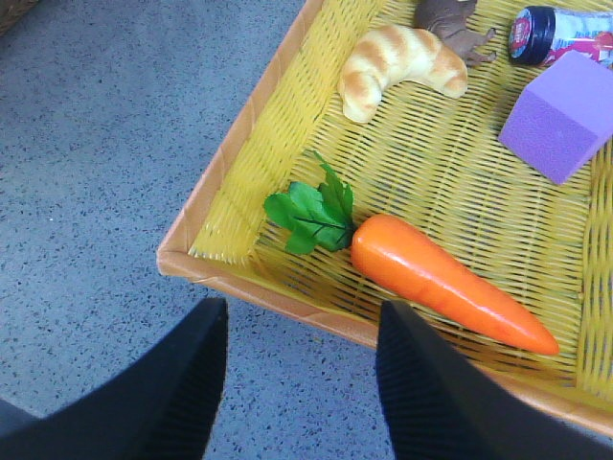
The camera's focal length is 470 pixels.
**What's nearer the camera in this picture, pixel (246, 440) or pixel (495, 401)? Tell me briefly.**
Pixel (495, 401) is closer.

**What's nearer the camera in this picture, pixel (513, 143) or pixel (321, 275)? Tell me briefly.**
Pixel (321, 275) is closer.

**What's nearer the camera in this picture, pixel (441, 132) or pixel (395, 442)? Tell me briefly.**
Pixel (395, 442) is closer.

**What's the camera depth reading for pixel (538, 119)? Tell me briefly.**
Pixel (538, 119) sits about 13.3 in away.

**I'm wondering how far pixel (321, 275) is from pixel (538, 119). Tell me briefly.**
7.6 in or so.

